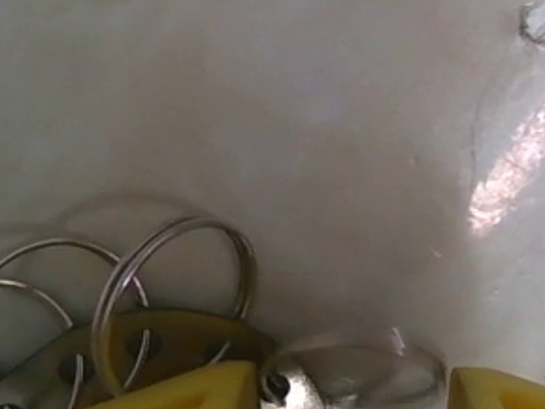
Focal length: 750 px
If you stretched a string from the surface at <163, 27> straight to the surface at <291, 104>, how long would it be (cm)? 2cm.
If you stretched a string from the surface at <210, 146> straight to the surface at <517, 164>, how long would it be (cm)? 4cm.
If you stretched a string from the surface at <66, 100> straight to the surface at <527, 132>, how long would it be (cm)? 6cm.
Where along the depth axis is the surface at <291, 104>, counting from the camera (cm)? 9cm.
